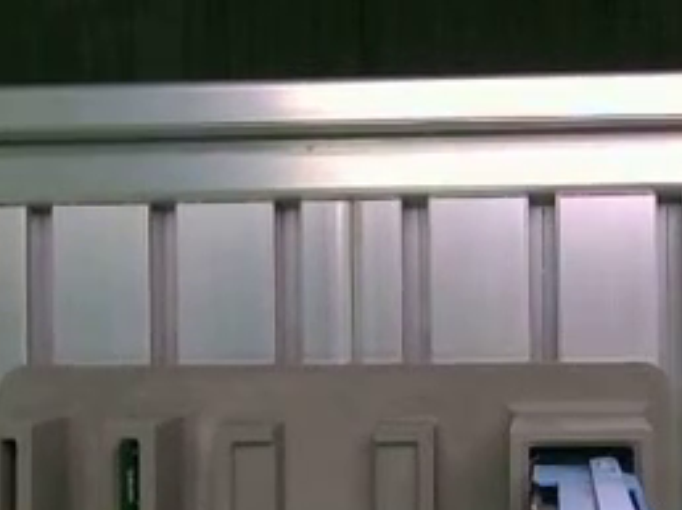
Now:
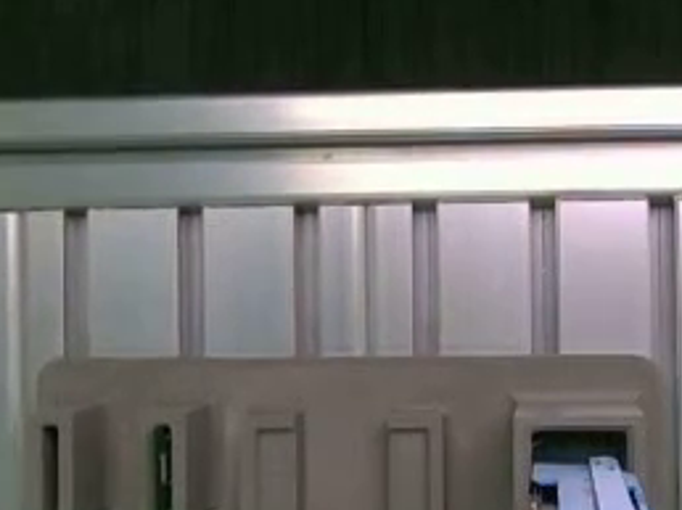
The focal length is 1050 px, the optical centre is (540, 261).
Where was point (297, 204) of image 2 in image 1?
[277, 200]
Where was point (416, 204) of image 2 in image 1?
[406, 200]
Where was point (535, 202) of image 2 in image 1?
[534, 197]
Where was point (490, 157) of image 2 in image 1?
[485, 148]
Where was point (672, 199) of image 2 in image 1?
out of view
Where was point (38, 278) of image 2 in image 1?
out of view
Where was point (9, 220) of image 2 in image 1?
out of view
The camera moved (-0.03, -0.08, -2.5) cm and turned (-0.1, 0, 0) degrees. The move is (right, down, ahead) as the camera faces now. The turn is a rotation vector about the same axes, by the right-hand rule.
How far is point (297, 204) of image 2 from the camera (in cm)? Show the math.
In image 1: (277, 200)
Lens distortion: small
With the camera's turn undone = (277, 200) rotated by (0.1, 0, 0) degrees = (277, 198)
Disparity in x = 277 - 297 = -20 px
Pixels from centre = 277 - 540 = -263 px
Depth = (focal length * move right - pixels from centre * move ahead) / disparity = (1050 * (-0.03) - (-263) * (-2.5)) / (-20) = (-31.5 - 657.5) / (-20) = -689 / (-20) = 34.5 cm
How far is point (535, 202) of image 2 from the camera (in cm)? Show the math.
In image 1: (534, 197)
Lens distortion: small
With the camera's turn undone = (534, 197) rotated by (0.1, 0, 0) degrees = (534, 195)
Disparity in y = 195 - 202 = -7 px, too small to triangulate
Depth ~ 35.0 cm
